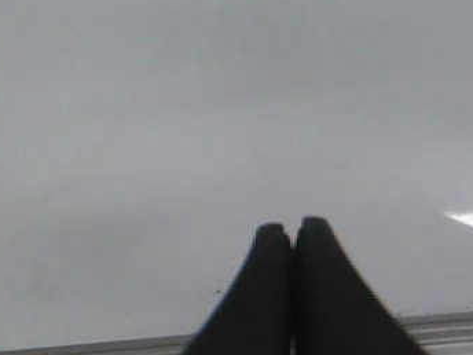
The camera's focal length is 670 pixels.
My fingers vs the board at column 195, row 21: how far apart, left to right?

Left: 3.1 cm

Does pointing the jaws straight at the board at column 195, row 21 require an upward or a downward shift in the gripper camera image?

Up

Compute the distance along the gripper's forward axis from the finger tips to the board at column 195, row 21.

Approx. 11.3 cm

